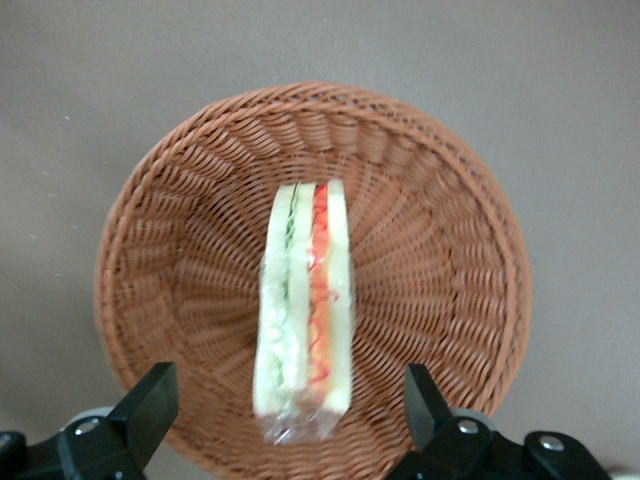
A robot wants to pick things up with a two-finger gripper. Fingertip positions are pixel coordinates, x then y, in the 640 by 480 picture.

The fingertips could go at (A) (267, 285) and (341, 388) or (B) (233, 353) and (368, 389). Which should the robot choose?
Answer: B

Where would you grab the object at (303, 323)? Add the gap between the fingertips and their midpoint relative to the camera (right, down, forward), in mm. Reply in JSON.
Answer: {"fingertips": [[240, 334], [370, 341]], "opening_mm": 72, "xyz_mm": [-10, 51, 215]}

